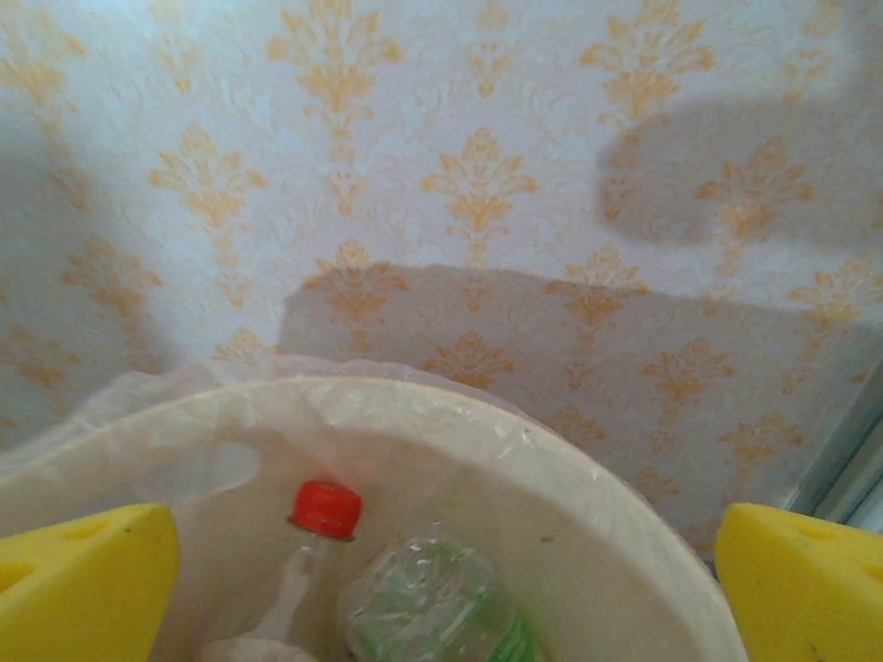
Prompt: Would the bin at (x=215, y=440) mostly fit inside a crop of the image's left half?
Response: yes

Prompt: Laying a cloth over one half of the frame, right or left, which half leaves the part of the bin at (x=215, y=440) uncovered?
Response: right

